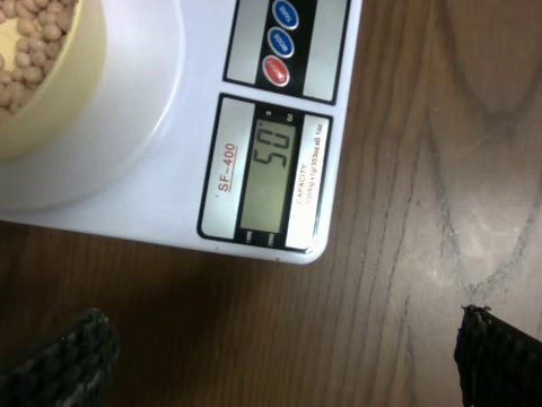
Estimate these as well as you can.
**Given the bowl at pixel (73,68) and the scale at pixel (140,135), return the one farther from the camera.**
the scale

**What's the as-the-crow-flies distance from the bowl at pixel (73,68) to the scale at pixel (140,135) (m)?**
roughly 0.038 m

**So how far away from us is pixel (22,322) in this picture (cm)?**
roughly 18.6 cm

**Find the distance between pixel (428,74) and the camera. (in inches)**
roughly 8.0 in

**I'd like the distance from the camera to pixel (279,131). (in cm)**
roughly 17.6 cm

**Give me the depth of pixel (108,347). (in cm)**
roughly 9.8 cm

